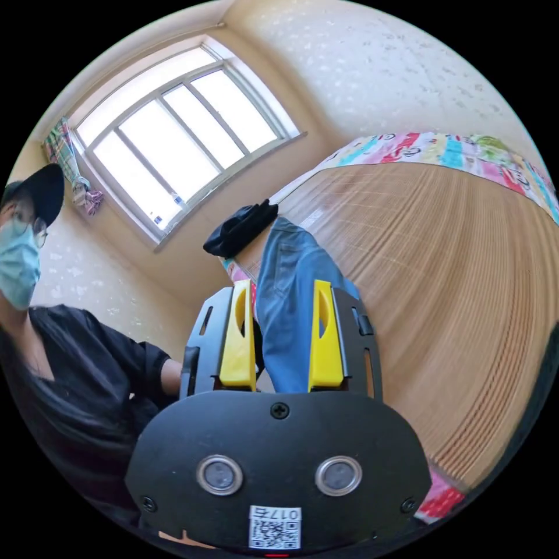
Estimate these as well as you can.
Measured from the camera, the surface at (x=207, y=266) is 146 cm away.
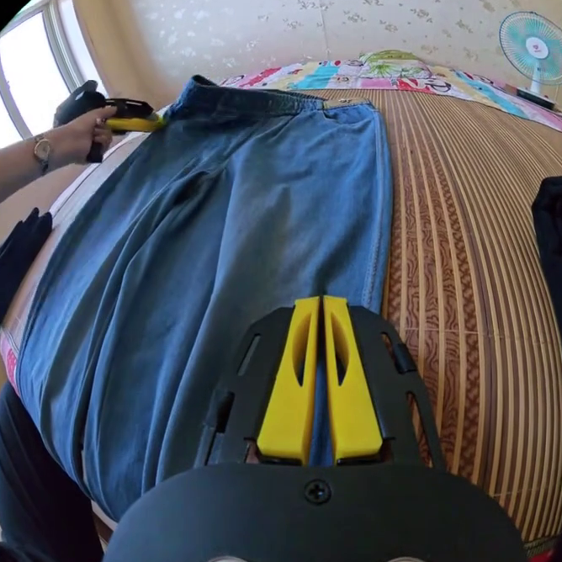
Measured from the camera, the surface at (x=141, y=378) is 16 cm away.
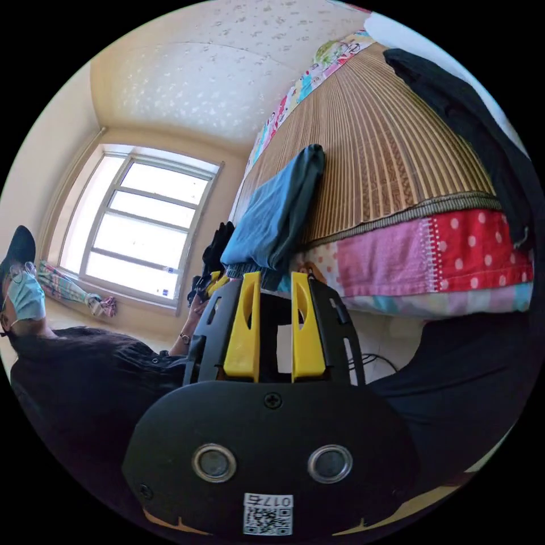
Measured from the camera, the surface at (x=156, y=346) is 124 cm away.
